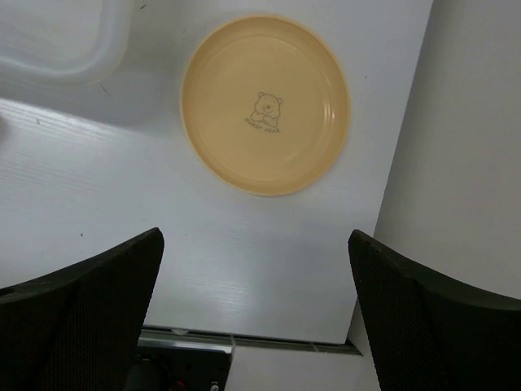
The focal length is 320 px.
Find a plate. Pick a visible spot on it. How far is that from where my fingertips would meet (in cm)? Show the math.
Where the fingertips would meet: pixel (255, 234), depth: about 14.9 cm
Plate: pixel (264, 98), depth: about 37.4 cm
Forward = object depth - fingertip depth = 37.4 - 14.9 = 22.5 cm
Right of the fingertips: about 0.3 cm
Down from the fingertips: about -13.0 cm
Straight-line distance = sqrt(forward^2 + right^2 + down^2) = sqrt(22.5^2 + 0.3^2 + (-13.0)^2) = 26.0 cm
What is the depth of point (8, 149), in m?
0.31
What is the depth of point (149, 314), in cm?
36.5
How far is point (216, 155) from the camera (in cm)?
36.5
